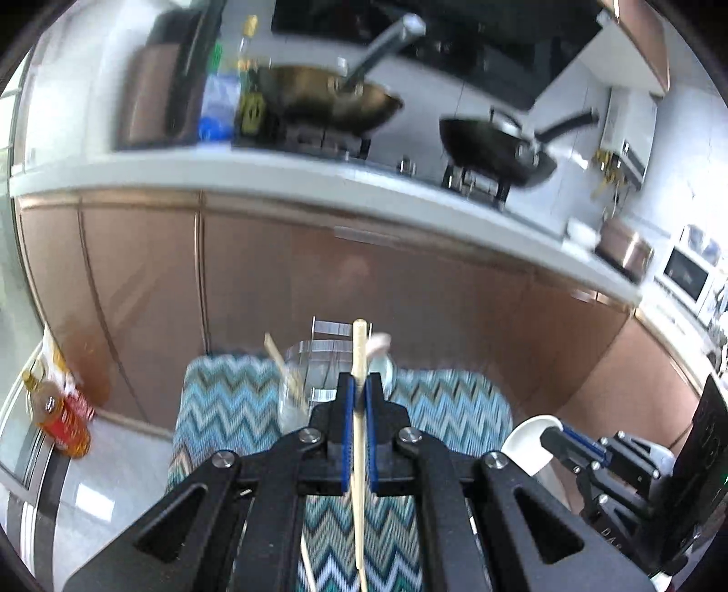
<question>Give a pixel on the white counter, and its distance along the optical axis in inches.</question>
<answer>(319, 182), 12.7 inches</answer>
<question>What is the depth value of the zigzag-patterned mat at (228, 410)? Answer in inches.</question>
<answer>Its depth is about 14.9 inches.</answer>
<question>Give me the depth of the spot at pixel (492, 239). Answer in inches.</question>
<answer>15.5 inches from the camera.</answer>
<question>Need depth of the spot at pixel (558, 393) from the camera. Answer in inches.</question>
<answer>30.7 inches, roughly.</answer>
